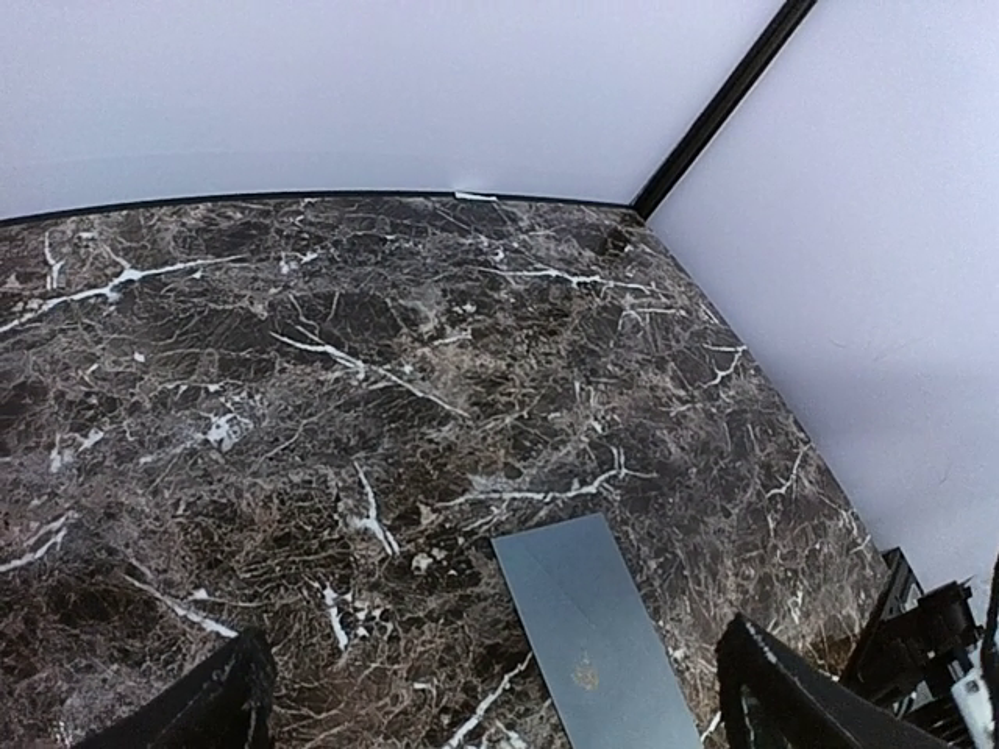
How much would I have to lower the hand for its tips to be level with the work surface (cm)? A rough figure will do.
about 23 cm
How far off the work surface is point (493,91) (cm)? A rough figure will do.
about 13 cm
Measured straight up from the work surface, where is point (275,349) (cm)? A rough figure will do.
about 0 cm
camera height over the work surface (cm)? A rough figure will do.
about 32 cm
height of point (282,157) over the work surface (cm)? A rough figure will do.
about 3 cm
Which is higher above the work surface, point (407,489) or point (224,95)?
point (224,95)
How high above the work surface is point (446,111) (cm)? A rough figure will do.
about 10 cm
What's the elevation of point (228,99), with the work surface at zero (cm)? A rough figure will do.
about 9 cm
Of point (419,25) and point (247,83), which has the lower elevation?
point (247,83)
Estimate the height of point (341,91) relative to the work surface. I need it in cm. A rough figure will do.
about 11 cm
